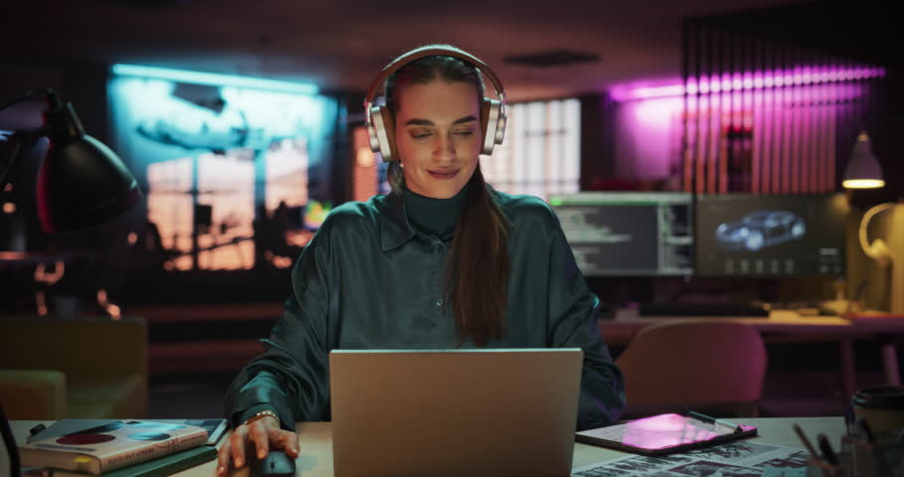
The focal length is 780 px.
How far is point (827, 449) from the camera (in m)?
0.890
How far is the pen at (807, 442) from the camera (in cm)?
89.3
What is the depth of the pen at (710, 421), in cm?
131.9
